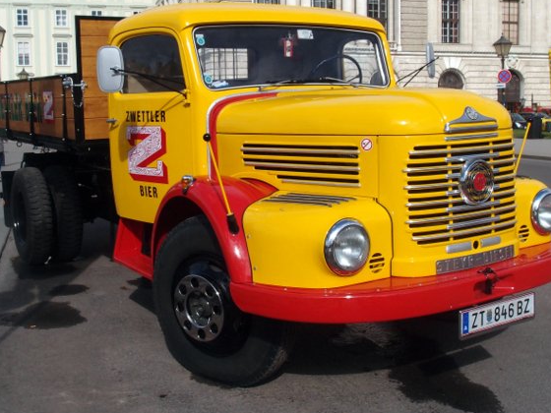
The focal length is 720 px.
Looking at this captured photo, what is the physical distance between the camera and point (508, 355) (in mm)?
4798

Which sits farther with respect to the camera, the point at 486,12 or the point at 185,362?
the point at 486,12

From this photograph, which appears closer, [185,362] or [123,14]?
[185,362]

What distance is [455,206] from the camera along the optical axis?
161 inches

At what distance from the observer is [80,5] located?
67527 millimetres

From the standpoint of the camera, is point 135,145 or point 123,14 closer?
point 135,145

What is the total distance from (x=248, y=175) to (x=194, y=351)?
1.14m

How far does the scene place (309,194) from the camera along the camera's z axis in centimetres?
420

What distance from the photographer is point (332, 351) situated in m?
4.92

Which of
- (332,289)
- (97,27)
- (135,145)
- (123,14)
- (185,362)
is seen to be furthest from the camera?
(123,14)

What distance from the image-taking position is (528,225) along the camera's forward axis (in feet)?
15.2

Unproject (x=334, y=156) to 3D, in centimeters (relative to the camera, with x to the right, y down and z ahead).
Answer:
(34, -29, 416)

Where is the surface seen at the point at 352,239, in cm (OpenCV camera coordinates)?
(40, 17, 372)

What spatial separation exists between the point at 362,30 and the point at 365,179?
2.09 metres

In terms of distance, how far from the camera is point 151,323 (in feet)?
18.7

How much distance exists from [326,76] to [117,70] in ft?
4.94

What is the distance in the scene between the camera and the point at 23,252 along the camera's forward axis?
294 inches

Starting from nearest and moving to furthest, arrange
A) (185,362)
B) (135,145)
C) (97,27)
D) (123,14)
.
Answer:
1. (185,362)
2. (135,145)
3. (97,27)
4. (123,14)

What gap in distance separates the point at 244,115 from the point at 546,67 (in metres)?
52.0

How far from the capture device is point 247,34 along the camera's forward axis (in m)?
5.16

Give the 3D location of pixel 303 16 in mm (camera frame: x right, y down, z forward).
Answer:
(212, -1443, 5414)

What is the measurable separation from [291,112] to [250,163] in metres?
0.46

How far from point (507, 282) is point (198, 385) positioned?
192 cm
